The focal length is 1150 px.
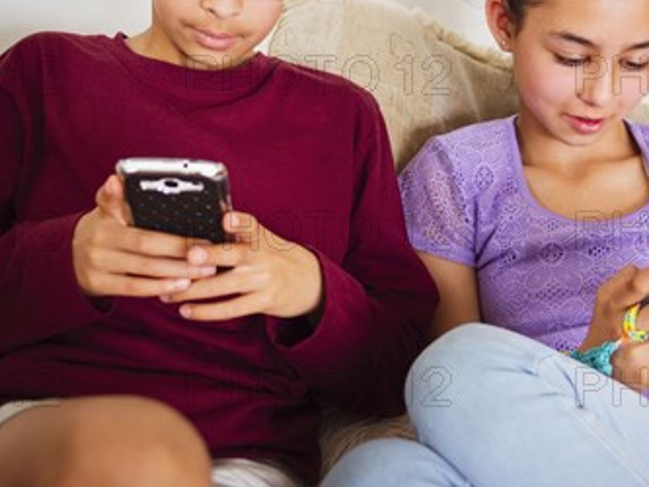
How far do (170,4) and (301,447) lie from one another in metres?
0.45

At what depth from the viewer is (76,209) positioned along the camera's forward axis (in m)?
1.13

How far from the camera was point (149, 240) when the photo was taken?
0.94 meters

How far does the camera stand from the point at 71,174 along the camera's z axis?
1.13 m

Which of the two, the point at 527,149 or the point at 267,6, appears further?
the point at 527,149

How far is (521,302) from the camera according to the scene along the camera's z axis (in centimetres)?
125

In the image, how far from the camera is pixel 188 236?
95 cm

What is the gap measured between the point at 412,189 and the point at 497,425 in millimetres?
397

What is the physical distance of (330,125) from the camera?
4.00 ft

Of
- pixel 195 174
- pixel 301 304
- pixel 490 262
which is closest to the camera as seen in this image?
pixel 195 174

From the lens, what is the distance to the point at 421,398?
1.02m

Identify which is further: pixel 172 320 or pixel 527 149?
pixel 527 149

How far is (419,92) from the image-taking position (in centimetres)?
141

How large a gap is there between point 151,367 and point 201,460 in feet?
0.70

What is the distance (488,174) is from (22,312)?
1.79ft

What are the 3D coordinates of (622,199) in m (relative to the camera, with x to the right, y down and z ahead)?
(0.34, -0.05, 1.30)

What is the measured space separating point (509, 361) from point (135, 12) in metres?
0.78

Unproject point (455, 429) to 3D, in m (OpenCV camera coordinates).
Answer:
(0.11, 0.16, 1.00)

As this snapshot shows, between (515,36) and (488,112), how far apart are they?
18 centimetres

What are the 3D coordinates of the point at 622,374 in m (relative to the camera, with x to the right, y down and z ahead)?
(0.28, 0.12, 1.09)

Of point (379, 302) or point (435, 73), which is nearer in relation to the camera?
point (379, 302)

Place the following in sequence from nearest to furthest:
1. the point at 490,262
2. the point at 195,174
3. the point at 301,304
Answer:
the point at 195,174, the point at 301,304, the point at 490,262

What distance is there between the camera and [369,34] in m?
1.39
